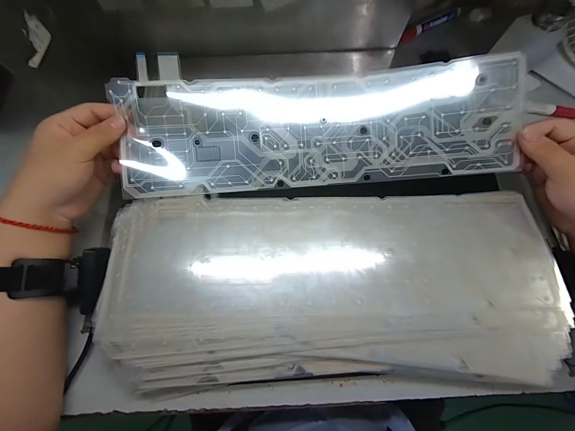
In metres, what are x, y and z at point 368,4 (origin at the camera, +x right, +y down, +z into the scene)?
(0.119, -0.313, 0.381)

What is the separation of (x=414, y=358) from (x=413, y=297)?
56 millimetres

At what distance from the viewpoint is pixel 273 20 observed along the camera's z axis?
392 millimetres

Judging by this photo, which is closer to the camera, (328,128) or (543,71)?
(328,128)

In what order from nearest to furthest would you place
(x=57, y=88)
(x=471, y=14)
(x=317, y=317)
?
1. (x=317, y=317)
2. (x=57, y=88)
3. (x=471, y=14)

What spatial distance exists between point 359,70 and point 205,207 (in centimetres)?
38.7

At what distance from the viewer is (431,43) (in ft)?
1.489

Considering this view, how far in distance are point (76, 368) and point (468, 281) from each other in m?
0.422

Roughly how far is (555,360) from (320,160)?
310mm

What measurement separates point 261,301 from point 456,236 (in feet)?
0.706

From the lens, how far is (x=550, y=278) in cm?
26.0

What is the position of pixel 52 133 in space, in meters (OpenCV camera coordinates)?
(-0.229, -0.080, 0.250)

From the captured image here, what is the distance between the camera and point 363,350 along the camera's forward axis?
24.1 cm

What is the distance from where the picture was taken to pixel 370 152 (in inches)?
11.80

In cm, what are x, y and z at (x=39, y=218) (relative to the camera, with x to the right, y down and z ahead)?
(-23.4, 0.3, 24.3)

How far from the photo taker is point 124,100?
0.271 m

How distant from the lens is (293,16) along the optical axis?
1.275 ft

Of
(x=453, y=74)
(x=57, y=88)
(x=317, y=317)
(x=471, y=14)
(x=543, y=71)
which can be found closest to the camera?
(x=317, y=317)

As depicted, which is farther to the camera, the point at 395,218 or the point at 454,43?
the point at 454,43

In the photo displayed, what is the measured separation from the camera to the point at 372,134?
0.297m

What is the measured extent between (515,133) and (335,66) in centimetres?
30.4

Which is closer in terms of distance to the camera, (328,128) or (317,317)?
(317,317)

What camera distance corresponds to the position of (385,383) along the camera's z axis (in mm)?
287
